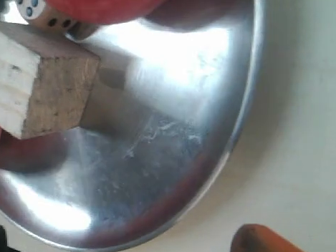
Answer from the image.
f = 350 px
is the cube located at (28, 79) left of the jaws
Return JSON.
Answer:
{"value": true}
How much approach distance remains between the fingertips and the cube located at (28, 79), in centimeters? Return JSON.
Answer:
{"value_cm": 8.9}
